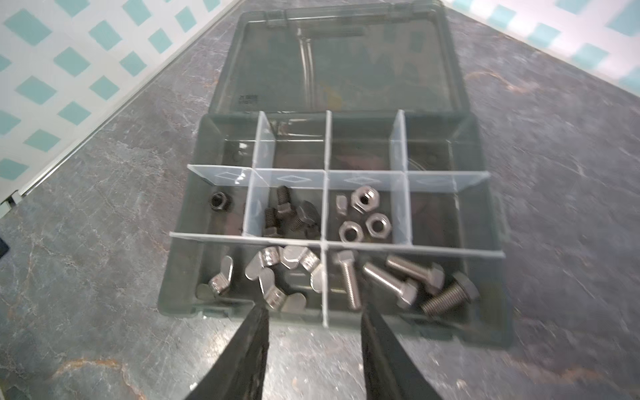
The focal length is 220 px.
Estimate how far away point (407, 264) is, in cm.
21.8
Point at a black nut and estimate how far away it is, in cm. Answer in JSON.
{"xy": [221, 200], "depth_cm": 27.4}
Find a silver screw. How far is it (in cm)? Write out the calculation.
Position in the image: (461, 292)
Edges: (434, 315), (470, 281)
Apparent span = √((470 - 434)² + (315 - 281)²) = 50 px
Actual span ≈ 4.4 cm
Depth = focal length × actual span / apparent span = 220 × 4.4 / 50 = 19.4 cm
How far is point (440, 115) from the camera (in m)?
0.232
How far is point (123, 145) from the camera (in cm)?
32.0
